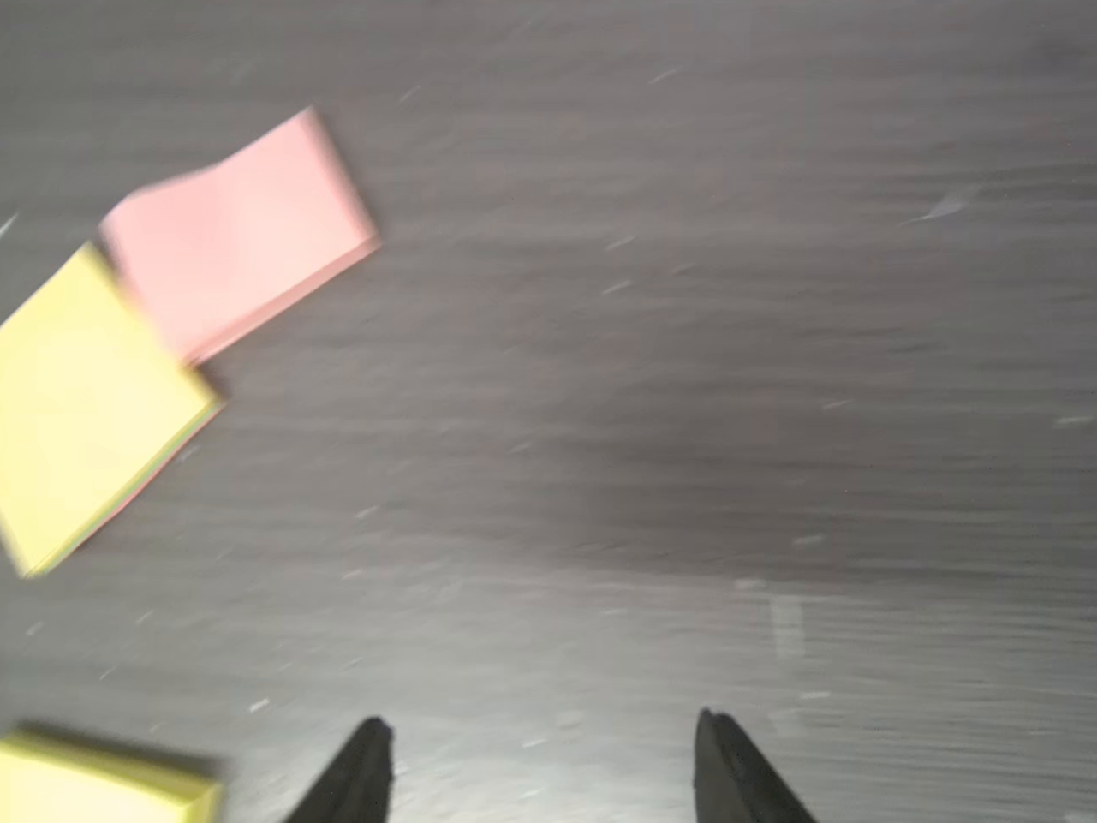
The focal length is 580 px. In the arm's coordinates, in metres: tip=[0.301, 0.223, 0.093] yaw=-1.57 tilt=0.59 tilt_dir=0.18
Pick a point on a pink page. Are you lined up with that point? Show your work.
Pink page: at (240, 234)
Where the gripper would land: (591, 622)
Error right in the image ≈ -0.115 m
Error up in the image ≈ 0.116 m
Image right, in the arm's axes = (cos(yaw), sin(yaw)) = (cos(-1.57), sin(-1.57)) = (0.001, -1.000)
Image up, in the arm's axes = (-sin(yaw), cos(yaw)) = (1.000, 0.001)
Move = error right × image right + error up × image up = -0.115 × (0.001, -1.000) + 0.116 × (1.000, 0.001) = (0.116, 0.115) m
Goal = tip + move = (0.301, 0.223) + (0.116, 0.115) = (0.417, 0.338) m
Distance to move = √(0.116² + 0.115²) = 0.163 m
Lined up (within 0.02 m)? 0.163 ≥ 0.02, so no
